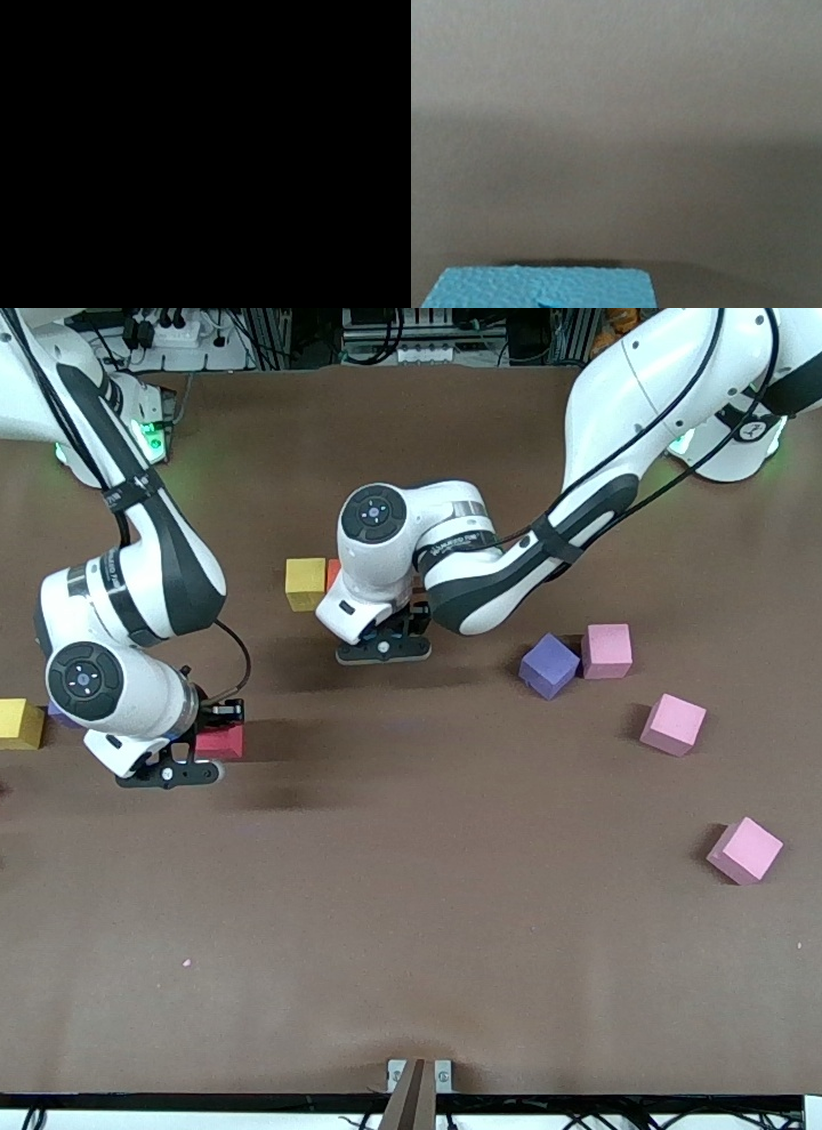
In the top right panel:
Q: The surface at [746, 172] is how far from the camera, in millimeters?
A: 172 mm
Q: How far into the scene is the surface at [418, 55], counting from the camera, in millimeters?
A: 157 mm
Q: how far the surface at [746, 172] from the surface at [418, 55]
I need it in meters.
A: 0.106 m
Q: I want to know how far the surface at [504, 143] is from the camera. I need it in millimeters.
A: 163 mm
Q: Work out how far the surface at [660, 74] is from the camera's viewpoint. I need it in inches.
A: 6.5 in
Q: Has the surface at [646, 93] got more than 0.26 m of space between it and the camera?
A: No
